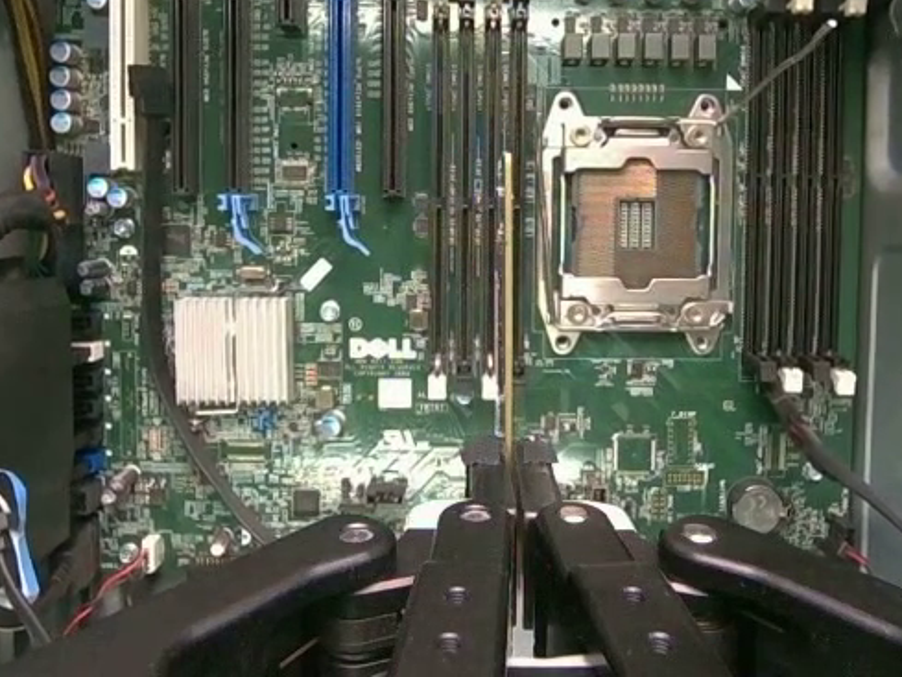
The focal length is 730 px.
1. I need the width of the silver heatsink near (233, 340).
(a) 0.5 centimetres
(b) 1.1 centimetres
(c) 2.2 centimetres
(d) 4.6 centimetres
d
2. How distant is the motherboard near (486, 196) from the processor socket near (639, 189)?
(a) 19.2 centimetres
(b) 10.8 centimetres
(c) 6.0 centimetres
c
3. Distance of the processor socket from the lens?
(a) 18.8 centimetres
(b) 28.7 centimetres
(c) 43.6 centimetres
b
